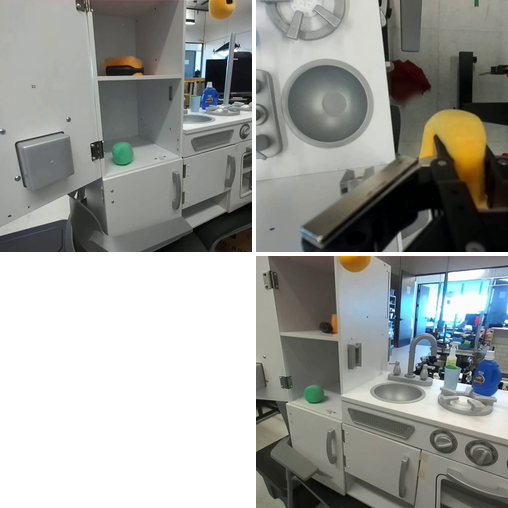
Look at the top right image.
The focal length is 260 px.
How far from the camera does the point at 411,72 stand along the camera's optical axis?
4.422 feet

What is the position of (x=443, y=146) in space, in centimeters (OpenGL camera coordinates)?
(3.7, -1.2, -15.1)

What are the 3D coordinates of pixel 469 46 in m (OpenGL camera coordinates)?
(0.484, 0.440, -1.367)

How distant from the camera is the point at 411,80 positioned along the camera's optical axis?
1363 millimetres

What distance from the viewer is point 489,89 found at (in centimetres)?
137.2

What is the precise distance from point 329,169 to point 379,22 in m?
0.29

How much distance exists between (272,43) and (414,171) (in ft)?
1.47

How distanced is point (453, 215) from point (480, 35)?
148.1 centimetres

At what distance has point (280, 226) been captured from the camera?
1.032ft

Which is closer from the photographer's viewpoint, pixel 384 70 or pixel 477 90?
pixel 384 70

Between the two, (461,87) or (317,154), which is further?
(461,87)

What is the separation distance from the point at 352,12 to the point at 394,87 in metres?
0.91

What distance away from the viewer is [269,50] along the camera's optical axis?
48.0 centimetres

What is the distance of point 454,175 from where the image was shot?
0.366ft

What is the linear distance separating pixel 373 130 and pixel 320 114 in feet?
0.34

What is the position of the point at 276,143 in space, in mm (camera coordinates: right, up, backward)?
(-183, -32, -478)

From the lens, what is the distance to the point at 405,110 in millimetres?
1402

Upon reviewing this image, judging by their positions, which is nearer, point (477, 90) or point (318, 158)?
point (318, 158)

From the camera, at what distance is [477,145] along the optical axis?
0.451 feet

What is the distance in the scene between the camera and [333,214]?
0.304 ft
